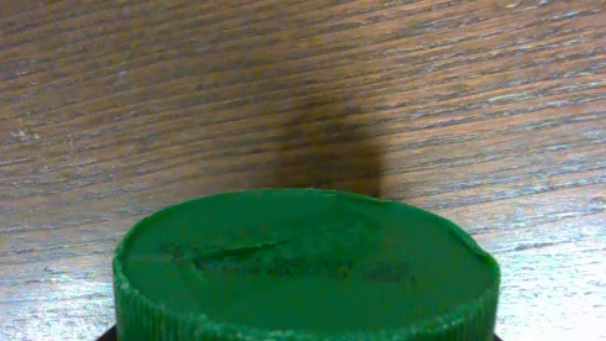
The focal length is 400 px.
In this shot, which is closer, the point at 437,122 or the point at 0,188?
the point at 437,122

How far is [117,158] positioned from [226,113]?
0.04 meters

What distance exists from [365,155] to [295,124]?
20 mm

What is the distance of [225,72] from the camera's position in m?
0.11

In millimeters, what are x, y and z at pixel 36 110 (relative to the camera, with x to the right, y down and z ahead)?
(-79, -18, 116)

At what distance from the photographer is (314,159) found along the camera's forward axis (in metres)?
0.11

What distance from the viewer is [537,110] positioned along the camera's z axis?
3.86 inches

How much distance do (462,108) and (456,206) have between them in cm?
2.5

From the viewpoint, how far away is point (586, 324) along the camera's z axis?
10.6 cm

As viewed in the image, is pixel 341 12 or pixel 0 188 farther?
pixel 0 188

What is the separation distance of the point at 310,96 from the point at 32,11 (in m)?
0.08

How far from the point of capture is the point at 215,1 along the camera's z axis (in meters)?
0.10

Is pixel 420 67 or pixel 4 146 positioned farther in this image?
pixel 4 146

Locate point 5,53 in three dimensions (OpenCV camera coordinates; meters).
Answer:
(-0.086, -0.034, 0.114)

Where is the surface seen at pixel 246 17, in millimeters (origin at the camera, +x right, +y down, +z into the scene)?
(-15, -39, 103)

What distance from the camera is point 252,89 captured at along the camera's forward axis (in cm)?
10.7

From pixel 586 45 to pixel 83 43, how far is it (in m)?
0.13

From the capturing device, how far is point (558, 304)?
0.11 metres

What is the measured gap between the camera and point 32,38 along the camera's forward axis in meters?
0.11

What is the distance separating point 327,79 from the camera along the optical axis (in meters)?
0.10

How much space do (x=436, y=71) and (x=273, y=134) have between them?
44 millimetres
